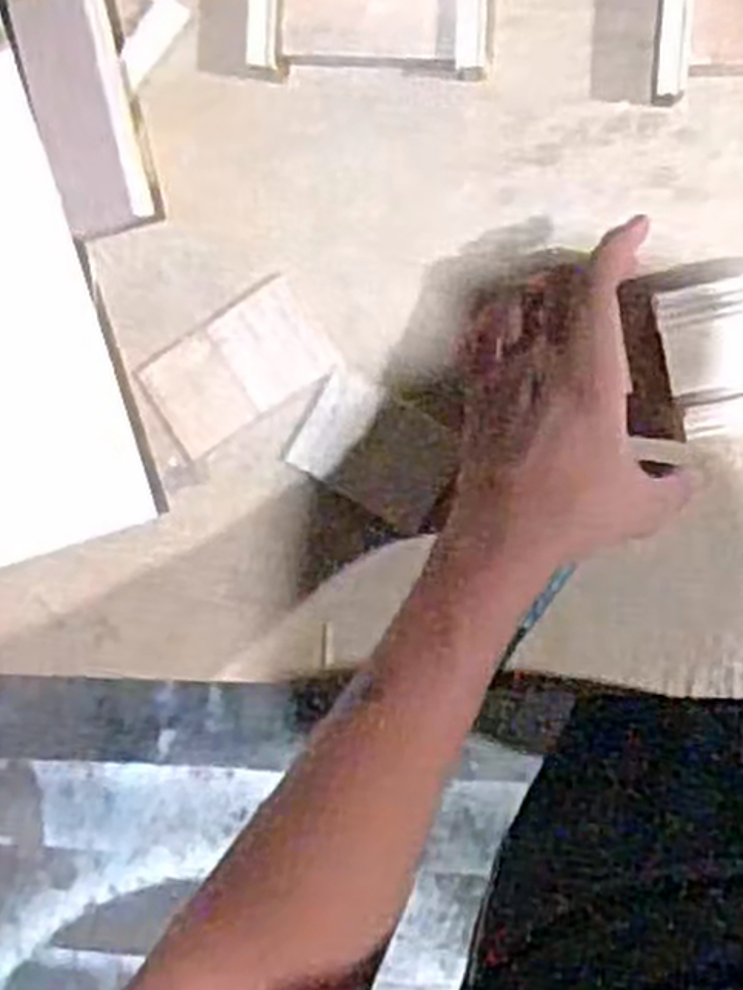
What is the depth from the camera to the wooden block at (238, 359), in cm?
63.0
